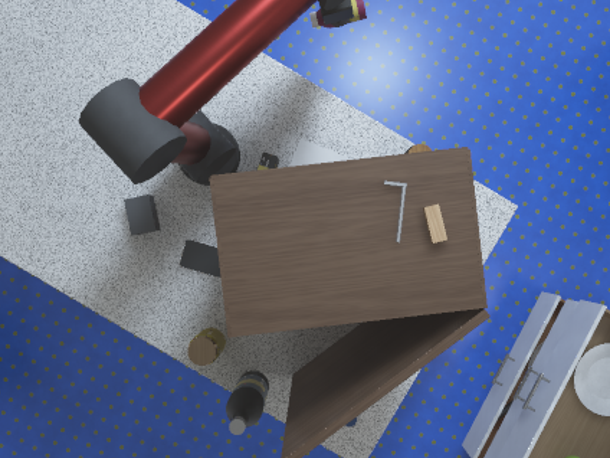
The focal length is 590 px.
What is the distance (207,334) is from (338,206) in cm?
58.2

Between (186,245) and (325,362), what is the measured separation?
0.429 metres

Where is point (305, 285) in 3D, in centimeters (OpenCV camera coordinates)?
(0.1, 8.2, 83.5)

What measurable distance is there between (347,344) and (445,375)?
0.894 metres

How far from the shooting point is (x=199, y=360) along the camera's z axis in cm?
126.3

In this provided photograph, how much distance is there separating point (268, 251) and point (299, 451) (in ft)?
0.954

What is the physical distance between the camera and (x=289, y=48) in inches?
80.47

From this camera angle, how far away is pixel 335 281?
2.737 feet

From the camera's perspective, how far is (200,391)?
79.73 inches

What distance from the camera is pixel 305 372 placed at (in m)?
1.295

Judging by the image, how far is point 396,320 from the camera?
115.2 cm

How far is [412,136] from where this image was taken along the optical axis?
2.033m

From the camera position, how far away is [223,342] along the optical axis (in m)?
1.351

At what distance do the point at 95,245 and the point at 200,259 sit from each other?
0.824ft

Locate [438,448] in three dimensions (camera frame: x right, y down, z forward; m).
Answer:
(0.465, 0.768, 2.011)

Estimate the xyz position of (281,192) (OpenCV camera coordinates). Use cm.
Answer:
(-3.4, -5.2, 83.8)

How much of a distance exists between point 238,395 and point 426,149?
26.05 inches

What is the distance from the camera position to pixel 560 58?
2032 millimetres
